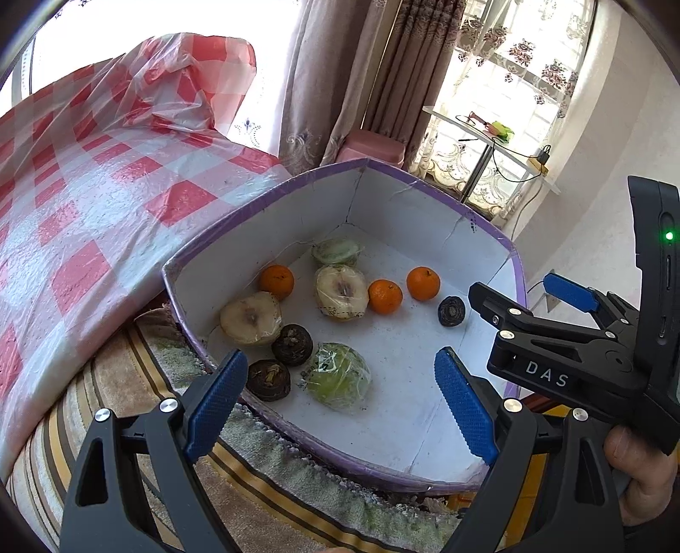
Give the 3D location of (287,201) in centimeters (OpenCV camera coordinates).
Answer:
(-5.6, -8.3, 25.7)

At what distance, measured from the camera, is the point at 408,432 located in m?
0.224

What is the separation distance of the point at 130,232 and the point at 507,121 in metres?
1.928

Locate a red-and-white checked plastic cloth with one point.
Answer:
[85,178]

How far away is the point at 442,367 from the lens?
0.332 feet

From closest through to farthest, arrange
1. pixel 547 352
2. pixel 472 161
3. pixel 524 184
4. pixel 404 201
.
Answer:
pixel 547 352 → pixel 404 201 → pixel 524 184 → pixel 472 161

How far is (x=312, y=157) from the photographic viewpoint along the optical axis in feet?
3.539

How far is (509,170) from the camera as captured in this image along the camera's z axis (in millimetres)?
1378

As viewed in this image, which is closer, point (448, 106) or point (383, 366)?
point (383, 366)

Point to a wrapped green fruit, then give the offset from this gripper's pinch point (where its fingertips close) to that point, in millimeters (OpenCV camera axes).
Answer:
(338,377), offset (-2, 46, 84)

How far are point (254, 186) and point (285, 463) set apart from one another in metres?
0.228

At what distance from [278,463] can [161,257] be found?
154 millimetres

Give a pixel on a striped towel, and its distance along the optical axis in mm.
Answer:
(128, 383), 104 mm

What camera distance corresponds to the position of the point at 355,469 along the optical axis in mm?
101

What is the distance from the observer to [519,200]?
128.1 cm

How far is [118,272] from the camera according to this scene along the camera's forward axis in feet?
0.449

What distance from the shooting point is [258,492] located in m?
0.090

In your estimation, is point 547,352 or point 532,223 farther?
point 532,223

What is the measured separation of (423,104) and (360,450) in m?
1.516

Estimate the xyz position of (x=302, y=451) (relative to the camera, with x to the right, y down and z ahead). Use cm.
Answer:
(-2.3, 9.9, 13.0)
